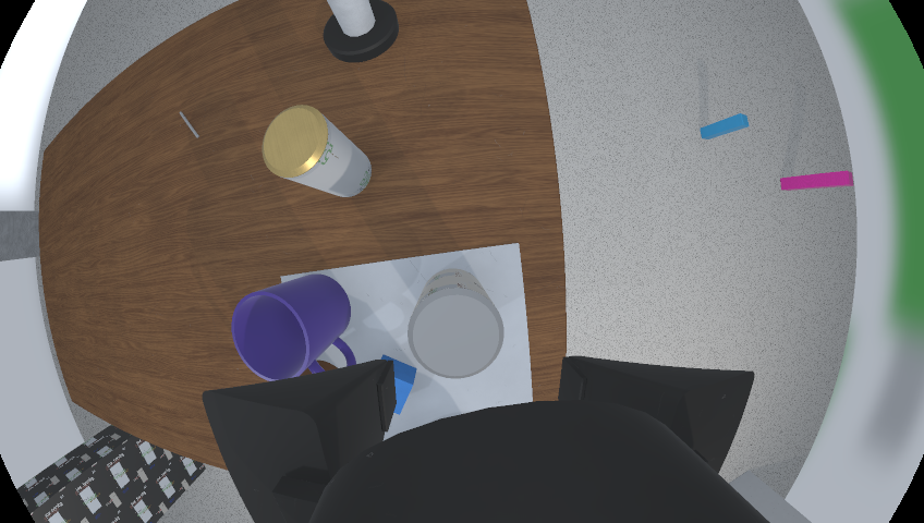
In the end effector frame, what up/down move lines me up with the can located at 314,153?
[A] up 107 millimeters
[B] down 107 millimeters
[A] up 107 millimeters
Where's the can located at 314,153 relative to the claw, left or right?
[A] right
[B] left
[B] left
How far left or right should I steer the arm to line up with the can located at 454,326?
left 8 millimeters
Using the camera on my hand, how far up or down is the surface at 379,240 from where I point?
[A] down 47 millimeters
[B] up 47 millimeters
[B] up 47 millimeters
